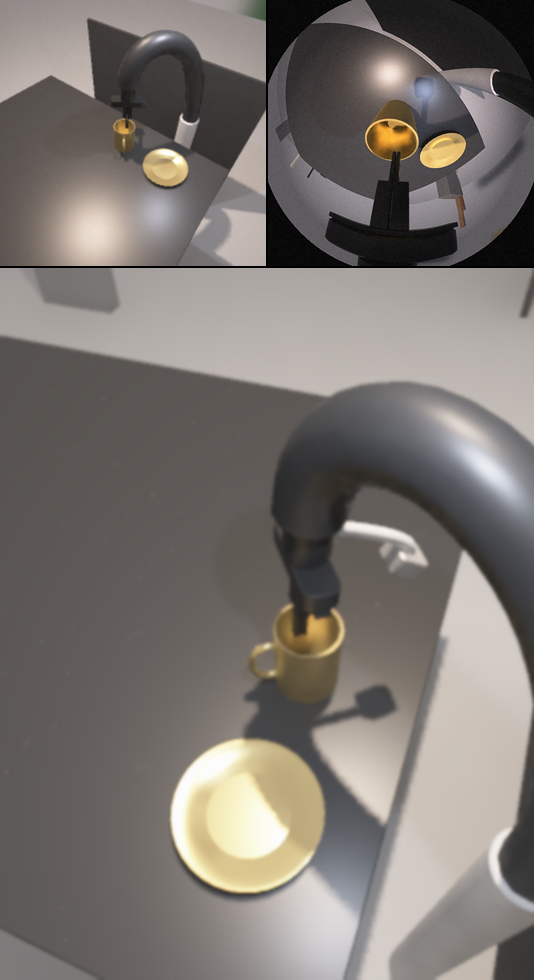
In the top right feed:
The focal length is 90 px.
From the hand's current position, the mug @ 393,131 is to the left.
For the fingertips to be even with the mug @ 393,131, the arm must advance 4 inches.
